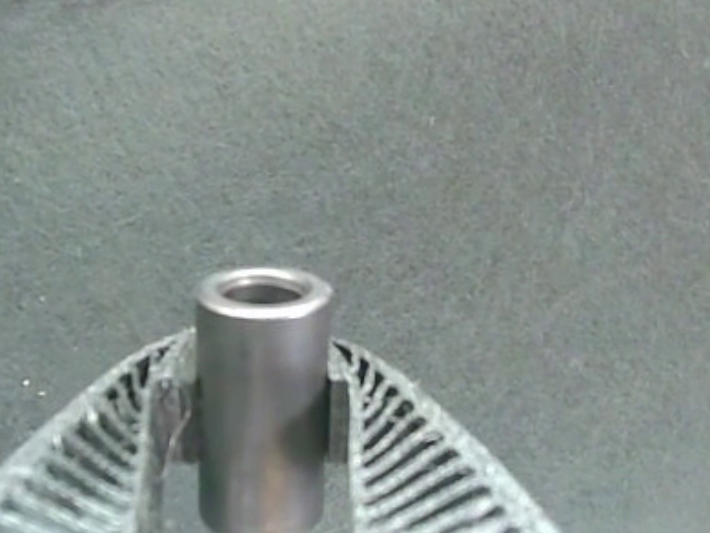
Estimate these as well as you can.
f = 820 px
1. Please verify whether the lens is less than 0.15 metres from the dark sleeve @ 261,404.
yes
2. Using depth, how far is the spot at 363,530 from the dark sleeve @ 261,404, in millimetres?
29 millimetres
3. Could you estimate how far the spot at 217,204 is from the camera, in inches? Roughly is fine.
8 inches
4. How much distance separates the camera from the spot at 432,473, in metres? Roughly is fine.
0.10 metres
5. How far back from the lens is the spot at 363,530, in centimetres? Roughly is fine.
9 centimetres
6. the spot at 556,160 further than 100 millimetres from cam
yes
